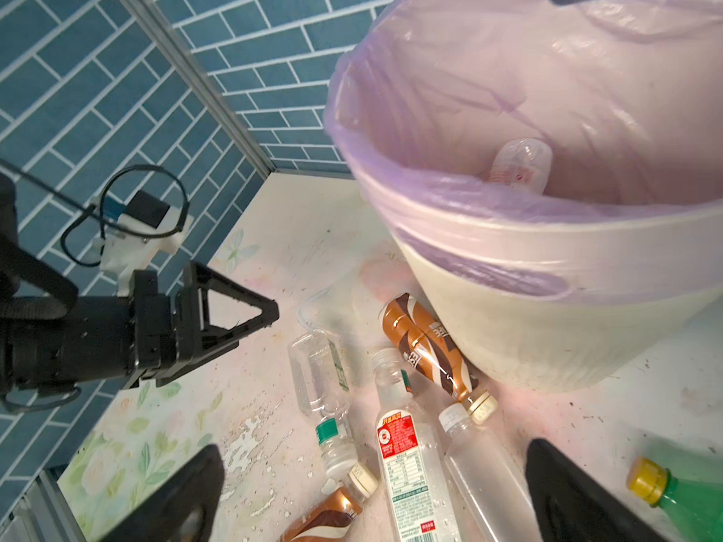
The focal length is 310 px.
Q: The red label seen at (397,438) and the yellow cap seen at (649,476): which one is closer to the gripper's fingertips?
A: the red label
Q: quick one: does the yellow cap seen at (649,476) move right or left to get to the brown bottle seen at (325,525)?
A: left
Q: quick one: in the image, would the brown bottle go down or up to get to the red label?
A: up
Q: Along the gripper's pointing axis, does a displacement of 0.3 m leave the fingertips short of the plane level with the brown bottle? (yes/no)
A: no
